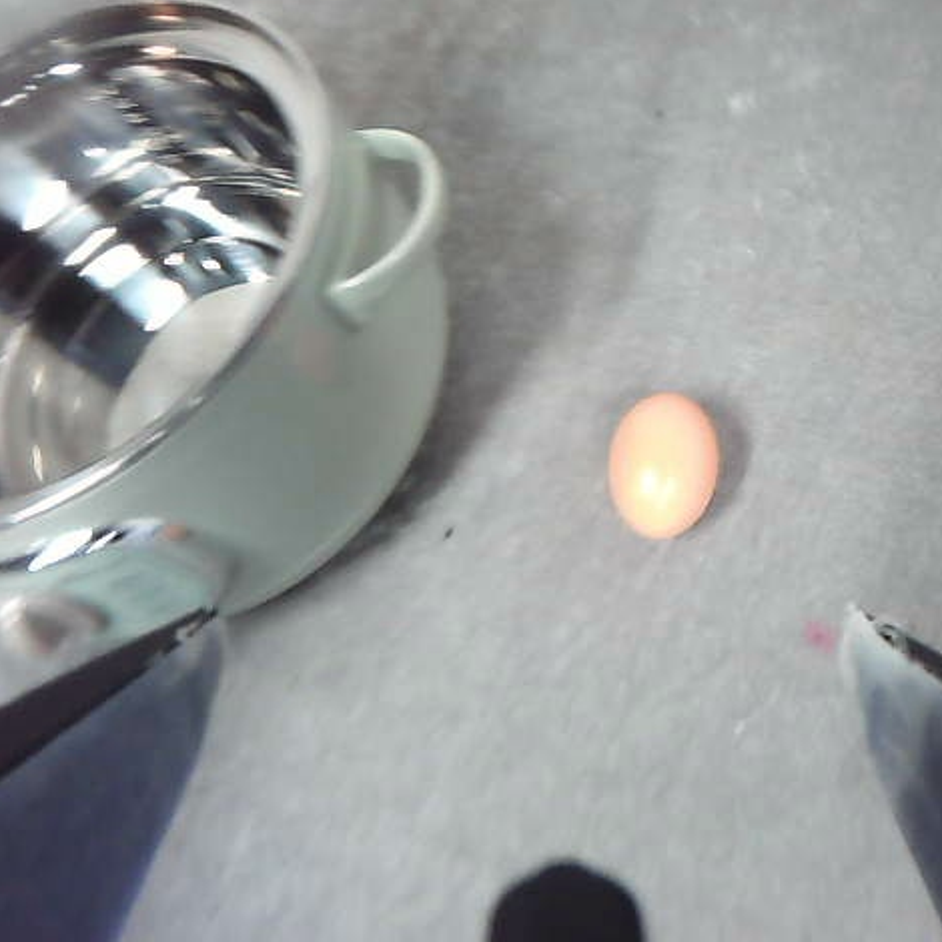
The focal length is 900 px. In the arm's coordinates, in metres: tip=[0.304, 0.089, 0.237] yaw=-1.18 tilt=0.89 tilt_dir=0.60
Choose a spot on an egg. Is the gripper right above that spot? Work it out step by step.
Egg: pixel (664, 463)
Where the gripper would land: (695, 816)
Gap right in the image ≈ 0.000 m
Gap up in the image ≈ 0.118 m
Image right, in the arm's axes = (cos(yaw), sin(yaw)) = (cos(-1.18), sin(-1.18)) = (0.381, -0.925)
Image up, in the arm's axes = (-sin(yaw), cos(yaw)) = (0.925, 0.381)
Move = gap right × image right + gap up × image up = 0.000 × (0.381, -0.925) + 0.118 × (0.925, 0.381) = (0.109, 0.045) m
Goal = tip + move = (0.304, 0.089) + (0.109, 0.045) = (0.413, 0.134) m
Distance to move = √(0.109² + 0.045²) = 0.118 m
Lined up (within 0.02 m)? 0.118 ≥ 0.02, so no
